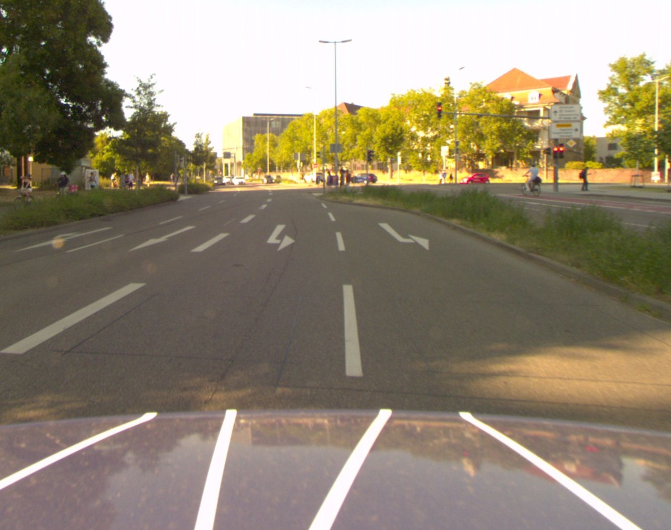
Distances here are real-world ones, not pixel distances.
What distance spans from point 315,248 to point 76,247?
6119 mm

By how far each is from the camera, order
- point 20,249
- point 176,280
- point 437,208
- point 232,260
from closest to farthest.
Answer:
point 176,280
point 232,260
point 20,249
point 437,208

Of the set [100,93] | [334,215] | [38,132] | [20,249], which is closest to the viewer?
[20,249]

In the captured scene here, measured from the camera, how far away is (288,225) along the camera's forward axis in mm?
14869

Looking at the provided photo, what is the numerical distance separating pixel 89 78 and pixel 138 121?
3.83 m

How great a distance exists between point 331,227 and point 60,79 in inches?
807

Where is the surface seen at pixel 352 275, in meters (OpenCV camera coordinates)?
(0.20, 0.14, 7.97)

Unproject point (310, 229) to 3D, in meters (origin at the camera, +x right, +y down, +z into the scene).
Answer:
(-0.84, -1.08, 14.02)

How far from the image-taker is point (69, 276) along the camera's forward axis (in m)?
7.51

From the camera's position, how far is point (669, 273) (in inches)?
253

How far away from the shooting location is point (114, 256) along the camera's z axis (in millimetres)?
9490

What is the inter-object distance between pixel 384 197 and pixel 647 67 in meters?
86.5

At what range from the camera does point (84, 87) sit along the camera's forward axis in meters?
21.8

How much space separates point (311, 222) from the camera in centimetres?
1593

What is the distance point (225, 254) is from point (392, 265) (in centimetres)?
355

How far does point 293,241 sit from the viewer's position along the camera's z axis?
38.2 ft

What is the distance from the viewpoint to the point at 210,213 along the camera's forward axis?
19.7 meters

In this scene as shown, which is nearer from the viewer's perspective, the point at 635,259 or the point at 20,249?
the point at 635,259

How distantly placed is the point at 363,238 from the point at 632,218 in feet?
34.8

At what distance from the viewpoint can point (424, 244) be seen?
11103 mm

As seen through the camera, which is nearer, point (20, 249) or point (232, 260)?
point (232, 260)

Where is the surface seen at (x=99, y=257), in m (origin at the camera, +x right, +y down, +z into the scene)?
(-5.21, -0.08, 9.37)

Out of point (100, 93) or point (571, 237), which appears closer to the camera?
point (571, 237)
